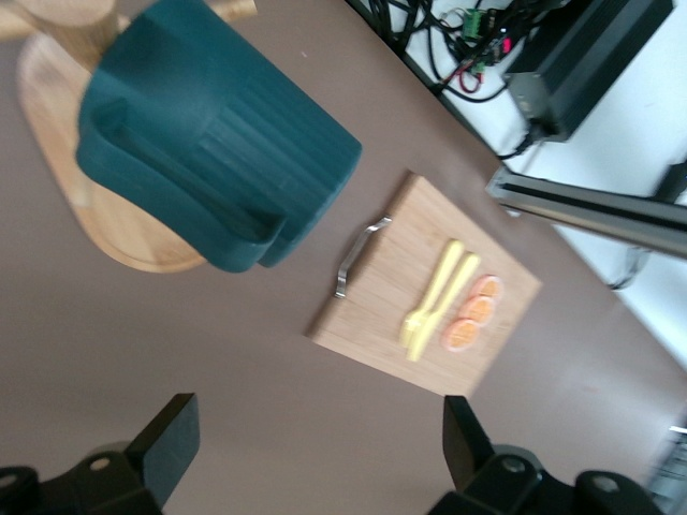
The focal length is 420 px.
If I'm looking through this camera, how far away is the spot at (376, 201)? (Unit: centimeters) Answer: 49.7cm
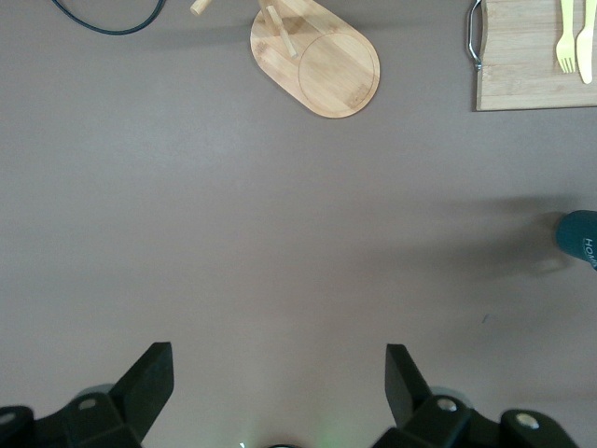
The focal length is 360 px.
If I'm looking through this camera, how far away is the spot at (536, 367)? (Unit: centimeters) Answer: 65.7cm
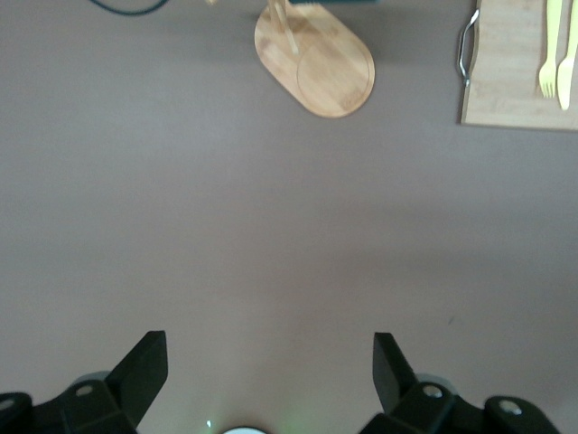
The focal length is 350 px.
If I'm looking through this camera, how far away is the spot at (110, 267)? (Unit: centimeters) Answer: 64.4cm
